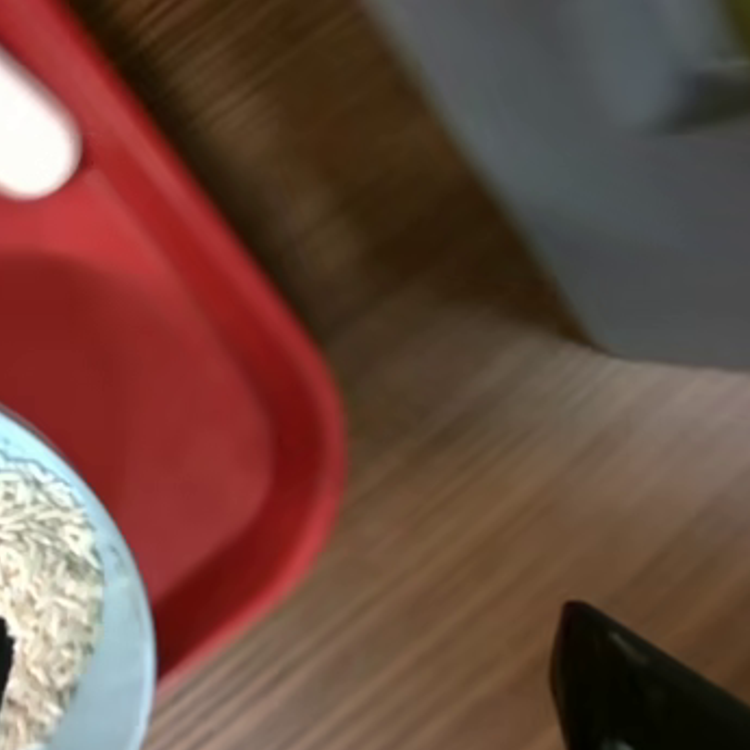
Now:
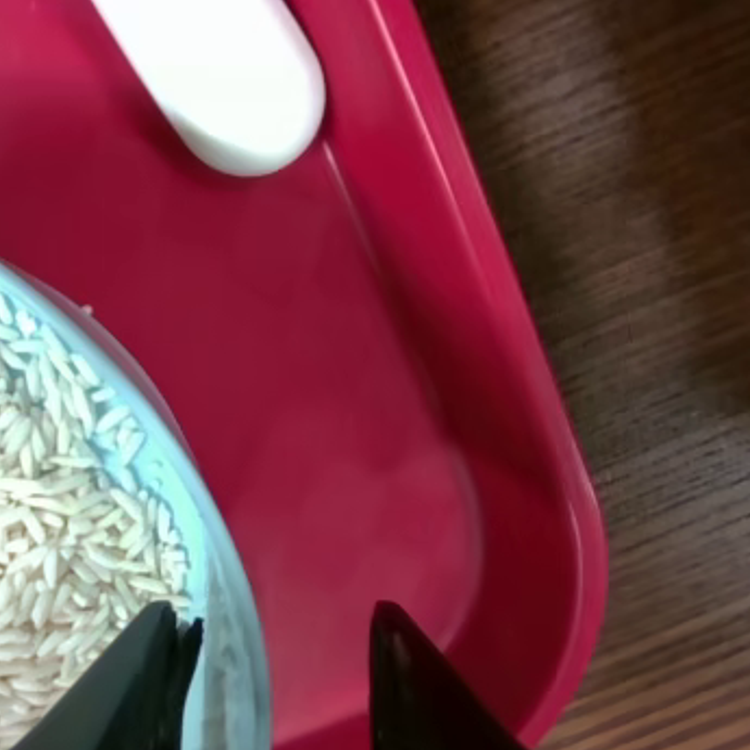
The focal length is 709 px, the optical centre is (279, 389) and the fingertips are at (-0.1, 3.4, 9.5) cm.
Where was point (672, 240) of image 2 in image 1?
[329, 182]
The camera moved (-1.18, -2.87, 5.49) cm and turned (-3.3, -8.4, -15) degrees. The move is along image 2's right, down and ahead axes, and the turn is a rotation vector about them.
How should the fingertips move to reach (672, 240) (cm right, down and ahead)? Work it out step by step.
In image 1: (329, 182)
Lens distortion: small
Without the rotation = (329, 182) rotated by (3.3, 8.4, 15) degrees = (496, 166)
Disparity in x = 496 - 672 = -176 px
Pixels from centre = 496 - 279 = 217 px
Depth = (focal length * move right - pixels from centre * move ahead) / disparity = (709 * (-1.18) - 217 * 5.49) / (-176) = (-836.62 - 1191.33) / (-176) = -2027.95 / (-176) = 11.5 cm
Right of the camera ≈ 6.5 cm
Down from the camera ≈ -2.5 cm
Offset = (right, down, depth) - fingertips = (6.5, -2.5, 11.5) - (-0.1, 3.4, 9.5) = (6.6, -5.9, 2.0) cm
Would closing now pinch that exact spot? no
